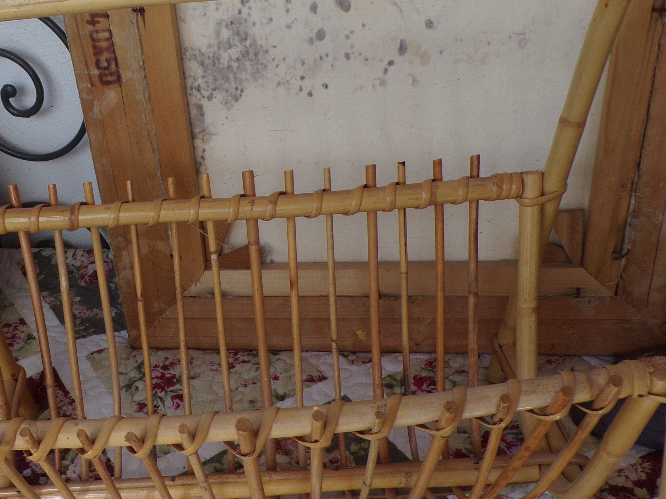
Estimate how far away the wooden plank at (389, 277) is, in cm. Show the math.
Opposite edges: (198, 279), (597, 279)
Actual size ≈ 37.7 cm
Size in pixels = 597 - 198 = 399 px
Focal length ≈ 880 px
Depth = focal length * actual size / size in pixels = 880 * 37.7 / 399 = 83.1 cm
